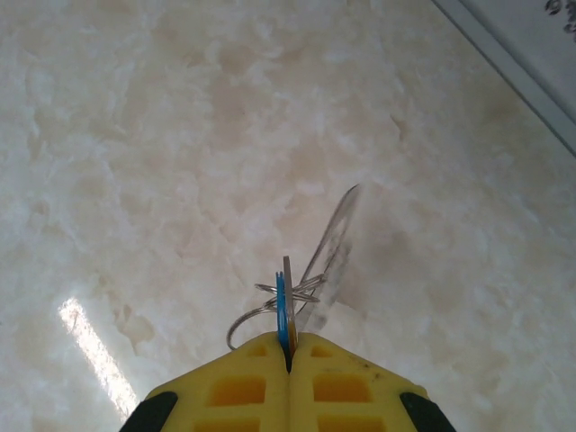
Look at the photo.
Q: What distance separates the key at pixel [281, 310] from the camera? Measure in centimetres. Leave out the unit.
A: 8.6
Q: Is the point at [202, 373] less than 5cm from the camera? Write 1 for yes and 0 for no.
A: 0
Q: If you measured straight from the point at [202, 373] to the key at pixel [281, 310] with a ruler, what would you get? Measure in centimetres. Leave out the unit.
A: 2.3
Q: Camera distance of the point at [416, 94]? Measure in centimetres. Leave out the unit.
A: 34.6
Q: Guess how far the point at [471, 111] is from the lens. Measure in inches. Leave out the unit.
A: 13.5
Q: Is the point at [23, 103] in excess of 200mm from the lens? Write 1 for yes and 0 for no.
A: 1
